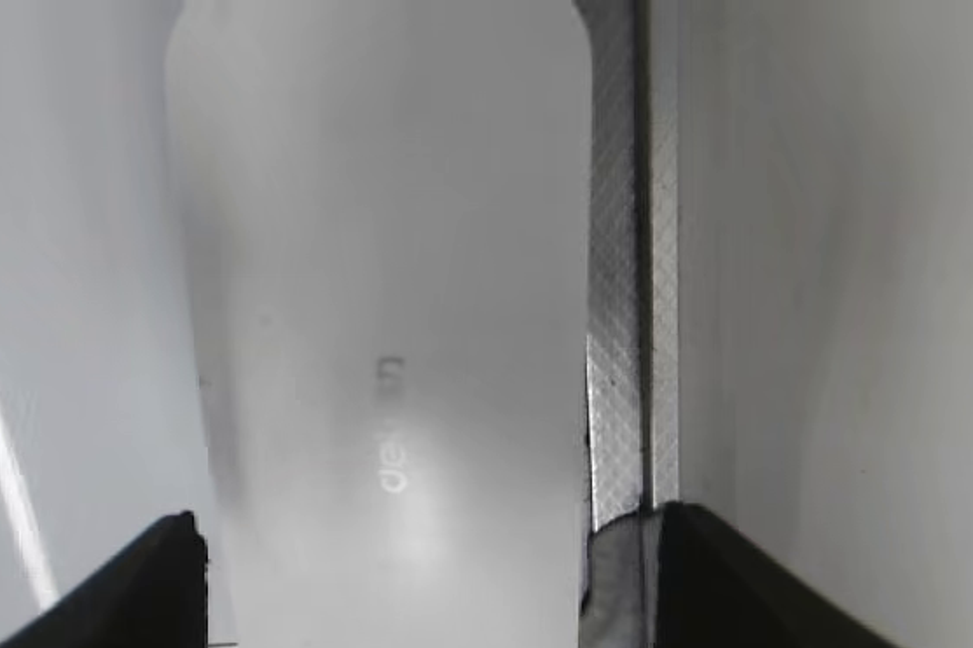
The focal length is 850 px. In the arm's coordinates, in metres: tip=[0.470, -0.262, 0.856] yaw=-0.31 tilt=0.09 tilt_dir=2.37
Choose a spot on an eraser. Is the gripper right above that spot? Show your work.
Eraser: pixel (379, 350)
Where the gripper would land: (435, 489)
Error right in the image ≈ -0.010 m
Error up in the image ≈ 0.024 m
Image right, in the arm's axes = (cos(yaw), sin(yaw)) = (cos(-0.31), sin(-0.31)) = (0.952, -0.305)
Image up, in the arm's axes = (-sin(yaw), cos(yaw)) = (0.305, 0.952)
Move = error right · image right + error up · image up = -0.010 · (0.952, -0.305) + 0.024 · (0.305, 0.952) = (-0.002, 0.026) m
Target = tip + move = (0.470, -0.262) + (-0.002, 0.026) = (0.468, -0.236) m
Distance to move = √((-0.002)² + 0.026²) = 0.026 m
Lined up (within 0.02 m)? 0.026 ≥ 0.02, so no
